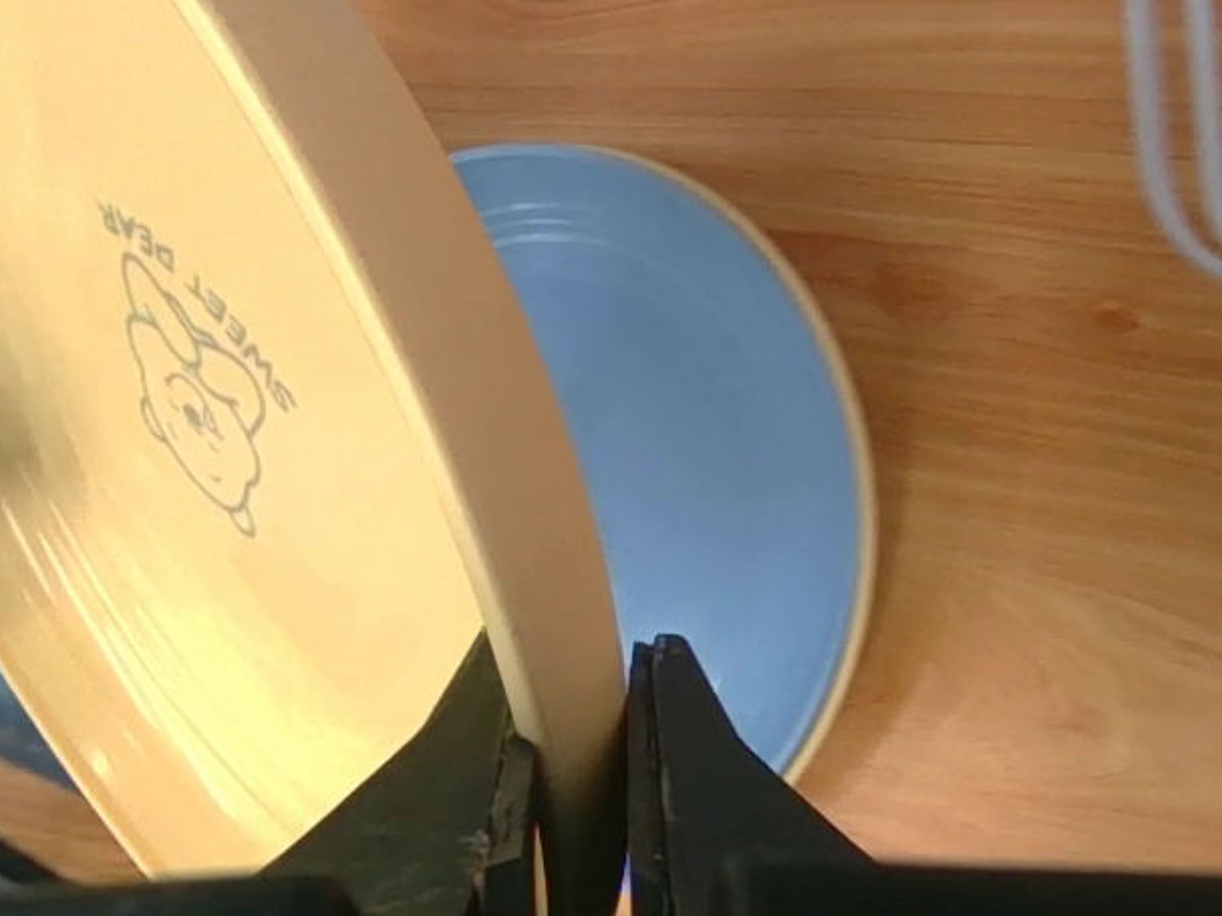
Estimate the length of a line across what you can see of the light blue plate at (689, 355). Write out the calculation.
Actual size ≈ 15.2 cm
Opposite edges: (608, 151), (816, 733)
Apparent size = √((816 - 608)² + (733 - 151)²) = 618 px
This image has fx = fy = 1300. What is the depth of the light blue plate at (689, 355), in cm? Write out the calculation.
Depth = focal length · actual size / apparent size = 1300 · 15.2 / 618 = 32.0 cm
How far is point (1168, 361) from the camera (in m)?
0.28
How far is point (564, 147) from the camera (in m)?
0.33
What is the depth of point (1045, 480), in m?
0.30
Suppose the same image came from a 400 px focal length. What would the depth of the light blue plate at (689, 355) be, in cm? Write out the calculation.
Depth = focal length · actual size / apparent size = 400 · 15.2 / 618 = 9.8 cm
